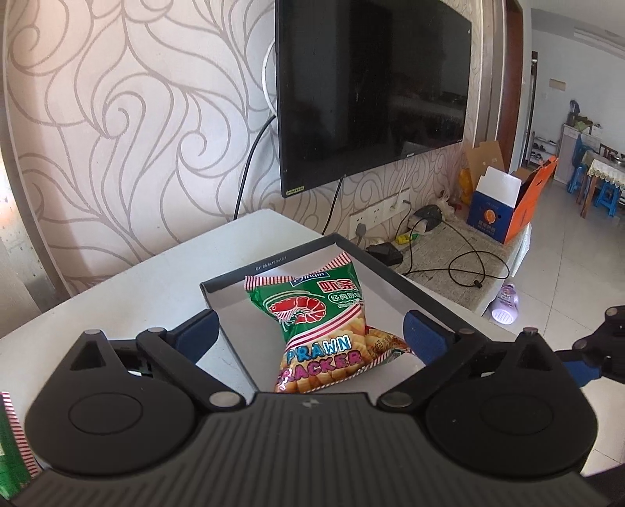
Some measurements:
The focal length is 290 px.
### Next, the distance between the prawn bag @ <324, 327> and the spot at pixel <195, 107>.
0.437m.

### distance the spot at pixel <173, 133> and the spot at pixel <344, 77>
0.348m.

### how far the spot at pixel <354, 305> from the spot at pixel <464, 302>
0.742m.

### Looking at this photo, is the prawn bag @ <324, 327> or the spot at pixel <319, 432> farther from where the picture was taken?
The prawn bag @ <324, 327>.

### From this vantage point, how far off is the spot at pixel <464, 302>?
0.799m.

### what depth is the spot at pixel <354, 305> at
0.213m.

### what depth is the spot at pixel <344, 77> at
0.520m.

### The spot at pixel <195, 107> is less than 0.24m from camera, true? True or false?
False.

